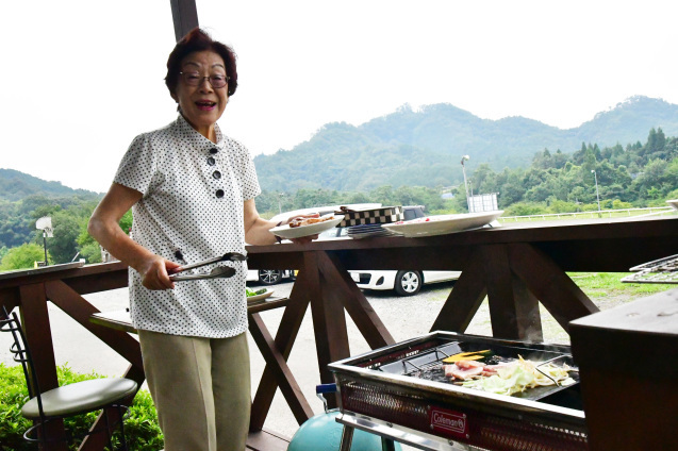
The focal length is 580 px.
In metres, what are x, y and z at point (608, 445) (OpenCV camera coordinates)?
(0.22, 0.18, 0.47)

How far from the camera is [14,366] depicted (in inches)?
160

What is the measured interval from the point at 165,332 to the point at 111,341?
136 centimetres

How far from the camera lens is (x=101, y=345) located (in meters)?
4.65

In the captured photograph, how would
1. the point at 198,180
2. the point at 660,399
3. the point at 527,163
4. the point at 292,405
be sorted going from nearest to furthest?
the point at 660,399
the point at 198,180
the point at 527,163
the point at 292,405

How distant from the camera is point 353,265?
238 cm

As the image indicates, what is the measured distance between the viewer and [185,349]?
66.6 inches

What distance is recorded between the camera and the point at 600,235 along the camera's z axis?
1.46 m

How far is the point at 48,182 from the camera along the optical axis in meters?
3.68

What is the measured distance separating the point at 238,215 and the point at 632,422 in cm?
155

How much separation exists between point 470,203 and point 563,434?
1.17 meters

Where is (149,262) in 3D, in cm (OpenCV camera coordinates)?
(-49, 10, 151)

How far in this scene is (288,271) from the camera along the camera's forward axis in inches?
120

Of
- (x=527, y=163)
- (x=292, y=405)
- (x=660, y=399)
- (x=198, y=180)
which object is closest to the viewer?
(x=660, y=399)

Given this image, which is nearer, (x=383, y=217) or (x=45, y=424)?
(x=383, y=217)

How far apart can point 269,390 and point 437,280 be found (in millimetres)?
1018

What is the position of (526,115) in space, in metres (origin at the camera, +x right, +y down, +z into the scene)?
(0.76, -0.45, 2.35)

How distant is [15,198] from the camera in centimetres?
361

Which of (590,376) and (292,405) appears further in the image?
(292,405)

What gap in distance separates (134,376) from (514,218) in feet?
6.65

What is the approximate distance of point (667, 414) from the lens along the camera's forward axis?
435 mm

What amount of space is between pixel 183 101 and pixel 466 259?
40.5 inches
